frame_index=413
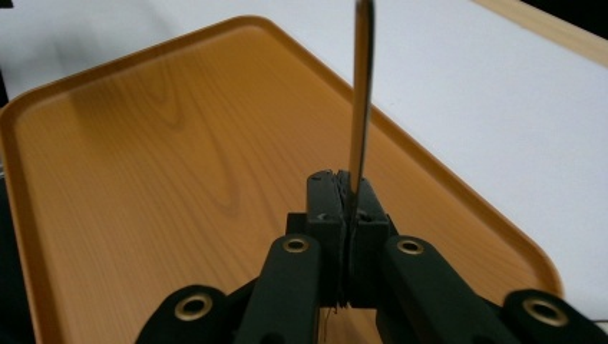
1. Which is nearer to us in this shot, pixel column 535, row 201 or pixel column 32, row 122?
Pixel column 535, row 201.
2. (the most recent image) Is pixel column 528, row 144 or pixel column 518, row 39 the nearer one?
Pixel column 528, row 144.
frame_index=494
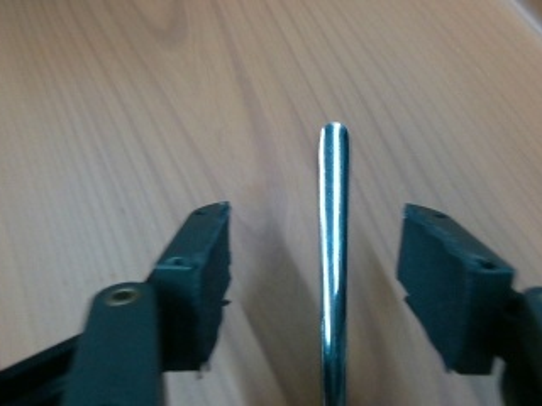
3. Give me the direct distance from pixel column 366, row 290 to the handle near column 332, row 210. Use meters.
About 0.028 meters.
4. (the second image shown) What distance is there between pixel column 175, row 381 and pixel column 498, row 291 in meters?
About 0.091 meters.
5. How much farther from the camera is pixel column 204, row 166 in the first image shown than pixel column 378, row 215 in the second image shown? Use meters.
0.120 meters.
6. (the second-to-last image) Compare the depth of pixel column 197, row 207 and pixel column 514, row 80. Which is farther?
Pixel column 514, row 80.
